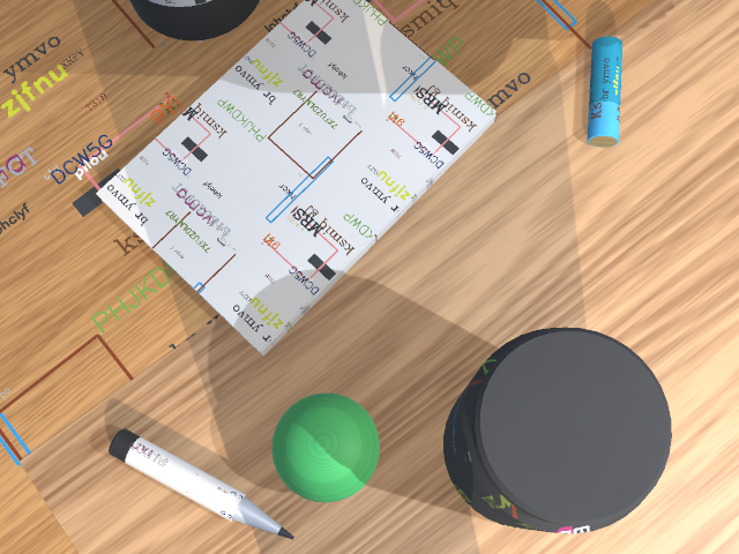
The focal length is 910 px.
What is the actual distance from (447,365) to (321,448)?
102mm

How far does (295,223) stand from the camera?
1.732 feet

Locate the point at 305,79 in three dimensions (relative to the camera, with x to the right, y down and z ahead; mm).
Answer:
(-39, -119, 550)

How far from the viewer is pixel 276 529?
48.8 centimetres

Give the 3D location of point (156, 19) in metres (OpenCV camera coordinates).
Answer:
(-0.129, -0.157, 0.555)

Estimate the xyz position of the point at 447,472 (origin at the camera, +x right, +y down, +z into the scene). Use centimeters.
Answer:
(4.3, 10.8, 50.5)

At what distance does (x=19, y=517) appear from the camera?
0.501 m

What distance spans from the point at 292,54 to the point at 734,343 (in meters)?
0.310

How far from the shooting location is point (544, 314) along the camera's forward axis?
1.726 ft

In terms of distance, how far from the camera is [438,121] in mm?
543

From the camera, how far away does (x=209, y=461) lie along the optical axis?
507 millimetres

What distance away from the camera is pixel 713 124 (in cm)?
55.4

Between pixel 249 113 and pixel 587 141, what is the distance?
0.204 metres

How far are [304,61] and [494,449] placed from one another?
0.288 metres

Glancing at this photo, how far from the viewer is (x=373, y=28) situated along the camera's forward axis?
1.832 ft

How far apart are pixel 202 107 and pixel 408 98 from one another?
123 millimetres

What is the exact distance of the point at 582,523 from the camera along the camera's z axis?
360 mm

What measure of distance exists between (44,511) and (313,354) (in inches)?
6.69
